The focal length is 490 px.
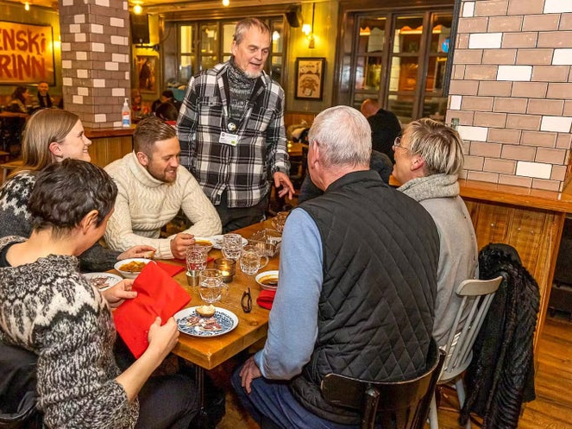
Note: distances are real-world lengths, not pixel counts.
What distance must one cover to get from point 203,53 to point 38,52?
14.5 feet

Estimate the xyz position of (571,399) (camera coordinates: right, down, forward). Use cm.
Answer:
(162, 105, 290)

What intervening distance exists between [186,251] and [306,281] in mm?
702

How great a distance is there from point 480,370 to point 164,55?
10341 mm

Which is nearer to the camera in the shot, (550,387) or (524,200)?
(524,200)

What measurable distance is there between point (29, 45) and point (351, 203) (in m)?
12.4

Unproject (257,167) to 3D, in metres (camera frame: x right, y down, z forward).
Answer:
(-0.18, -0.29, 3.01)

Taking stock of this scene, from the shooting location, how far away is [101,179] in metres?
1.38

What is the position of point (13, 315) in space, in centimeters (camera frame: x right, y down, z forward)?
(-66, 24, 114)

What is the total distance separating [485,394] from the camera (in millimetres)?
2048

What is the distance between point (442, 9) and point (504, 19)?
5272 mm

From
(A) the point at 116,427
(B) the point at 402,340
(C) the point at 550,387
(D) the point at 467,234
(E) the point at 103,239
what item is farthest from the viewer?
(C) the point at 550,387

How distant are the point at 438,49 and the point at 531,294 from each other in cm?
656

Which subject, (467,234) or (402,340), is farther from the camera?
(467,234)

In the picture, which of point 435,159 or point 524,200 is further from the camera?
point 524,200

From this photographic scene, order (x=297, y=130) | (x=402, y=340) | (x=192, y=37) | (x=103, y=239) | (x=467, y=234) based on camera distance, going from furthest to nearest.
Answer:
(x=192, y=37) > (x=297, y=130) > (x=103, y=239) > (x=467, y=234) > (x=402, y=340)

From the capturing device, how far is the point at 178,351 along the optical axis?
1.48 metres

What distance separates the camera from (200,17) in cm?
1000

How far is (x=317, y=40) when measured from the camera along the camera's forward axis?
8576mm

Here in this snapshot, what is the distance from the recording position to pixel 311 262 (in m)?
1.36

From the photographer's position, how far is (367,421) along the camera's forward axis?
1333 mm

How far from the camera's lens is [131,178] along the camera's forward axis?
2.45m

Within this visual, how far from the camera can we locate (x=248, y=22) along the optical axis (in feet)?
9.10
